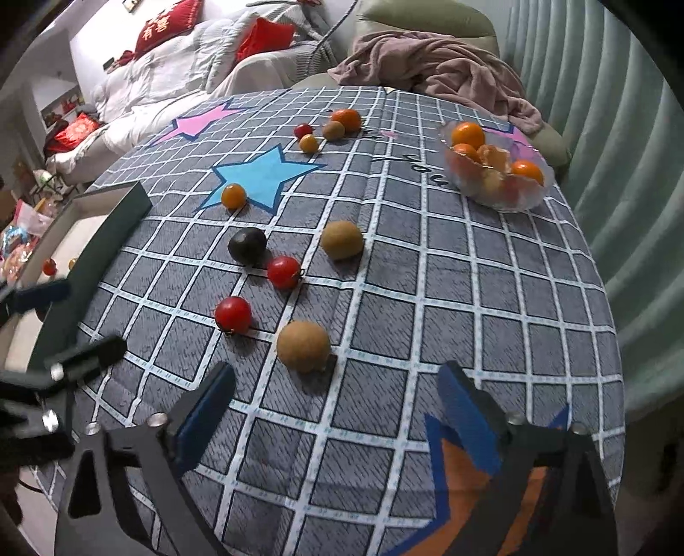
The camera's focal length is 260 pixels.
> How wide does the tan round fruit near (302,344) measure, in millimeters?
27 mm
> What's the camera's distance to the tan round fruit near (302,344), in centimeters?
12.2 cm
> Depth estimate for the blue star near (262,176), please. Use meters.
0.239 m
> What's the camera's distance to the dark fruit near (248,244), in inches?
6.4 in
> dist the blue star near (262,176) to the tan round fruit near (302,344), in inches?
7.6 in
